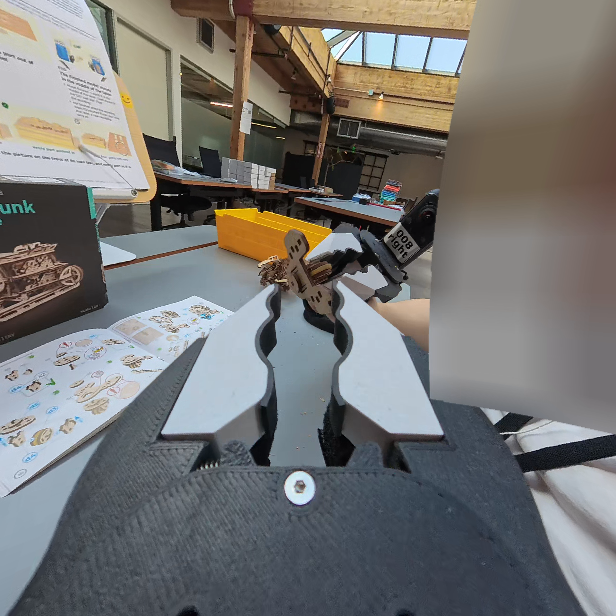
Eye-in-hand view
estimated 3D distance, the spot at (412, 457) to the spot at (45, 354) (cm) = 38.0
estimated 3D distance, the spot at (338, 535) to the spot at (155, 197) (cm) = 297.9
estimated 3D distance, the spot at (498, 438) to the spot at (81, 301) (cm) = 46.5
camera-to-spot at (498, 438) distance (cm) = 6.2
